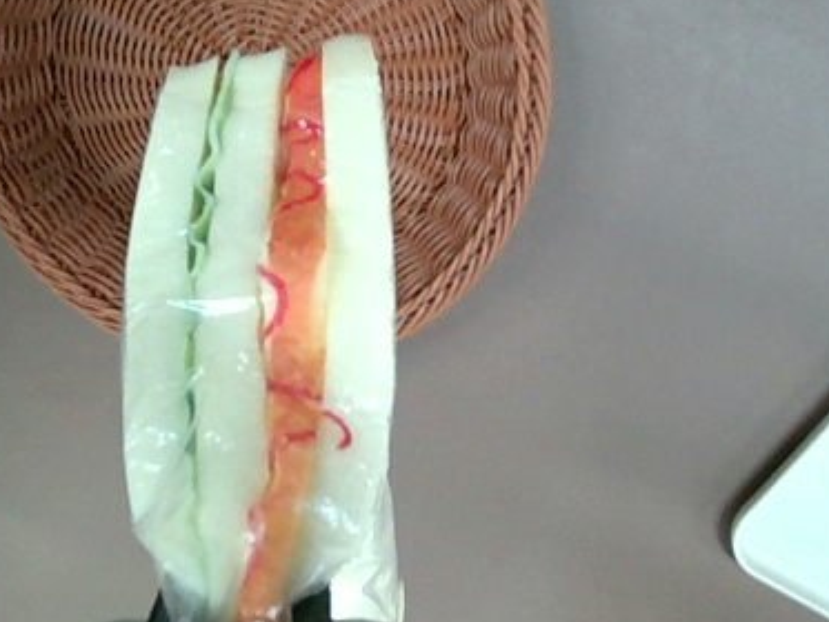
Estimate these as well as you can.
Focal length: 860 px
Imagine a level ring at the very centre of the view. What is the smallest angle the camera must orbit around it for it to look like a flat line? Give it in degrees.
66 degrees
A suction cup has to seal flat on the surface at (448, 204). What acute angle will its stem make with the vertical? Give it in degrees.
60 degrees
